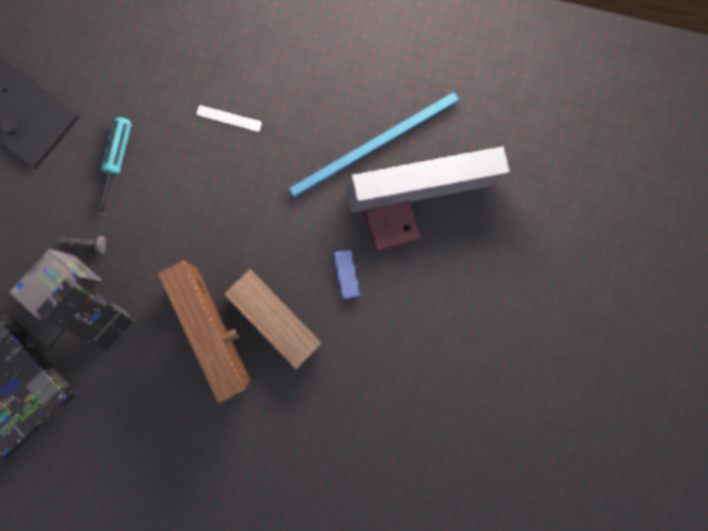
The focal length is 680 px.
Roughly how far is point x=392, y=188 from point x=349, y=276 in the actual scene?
About 14 centimetres
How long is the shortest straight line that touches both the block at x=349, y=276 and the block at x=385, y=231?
About 3 centimetres
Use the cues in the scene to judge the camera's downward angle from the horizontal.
About 83 degrees
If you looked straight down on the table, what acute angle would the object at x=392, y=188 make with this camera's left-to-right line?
About 12 degrees
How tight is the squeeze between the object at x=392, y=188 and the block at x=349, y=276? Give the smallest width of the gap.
About 5 centimetres
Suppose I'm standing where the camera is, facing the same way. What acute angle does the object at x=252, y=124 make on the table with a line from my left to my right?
About 15 degrees
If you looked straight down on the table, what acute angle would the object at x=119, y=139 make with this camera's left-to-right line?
About 79 degrees
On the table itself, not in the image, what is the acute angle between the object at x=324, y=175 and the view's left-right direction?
About 31 degrees
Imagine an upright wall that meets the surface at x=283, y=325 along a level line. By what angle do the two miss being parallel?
About 90 degrees
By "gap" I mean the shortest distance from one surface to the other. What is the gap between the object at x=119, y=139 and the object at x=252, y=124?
About 9 centimetres
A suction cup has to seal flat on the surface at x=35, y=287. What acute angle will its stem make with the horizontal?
About 90 degrees
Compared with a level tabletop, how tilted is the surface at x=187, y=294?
About 1 degree
